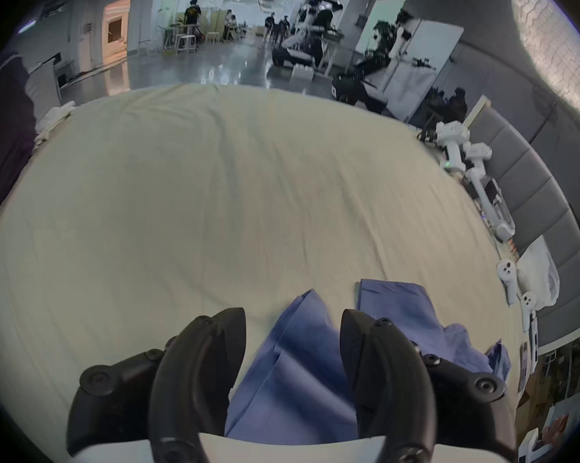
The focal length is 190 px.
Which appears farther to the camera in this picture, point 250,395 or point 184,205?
point 184,205

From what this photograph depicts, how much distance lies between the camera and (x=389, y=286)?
0.680 feet

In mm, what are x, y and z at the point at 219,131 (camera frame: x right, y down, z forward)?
(-127, -178, 302)

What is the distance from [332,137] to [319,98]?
0.895 ft

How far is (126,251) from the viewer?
15.9cm

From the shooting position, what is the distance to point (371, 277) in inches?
8.45

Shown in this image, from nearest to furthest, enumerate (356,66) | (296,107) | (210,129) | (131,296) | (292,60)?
1. (131,296)
2. (210,129)
3. (296,107)
4. (356,66)
5. (292,60)

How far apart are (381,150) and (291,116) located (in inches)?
9.17

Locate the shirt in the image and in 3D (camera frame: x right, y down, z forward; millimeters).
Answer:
(298, 374), at (6, 111, 123)

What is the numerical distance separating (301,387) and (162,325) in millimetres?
129

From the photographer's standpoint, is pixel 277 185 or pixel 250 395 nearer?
pixel 250 395

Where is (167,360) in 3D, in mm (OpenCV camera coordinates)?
(-39, 41, 44)

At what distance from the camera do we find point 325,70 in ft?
8.143

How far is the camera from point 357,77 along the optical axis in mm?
1686

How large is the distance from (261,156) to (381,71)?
366.0 cm

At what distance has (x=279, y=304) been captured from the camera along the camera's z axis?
0.575ft

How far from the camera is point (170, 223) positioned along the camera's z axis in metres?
0.191

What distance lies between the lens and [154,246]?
0.564 ft
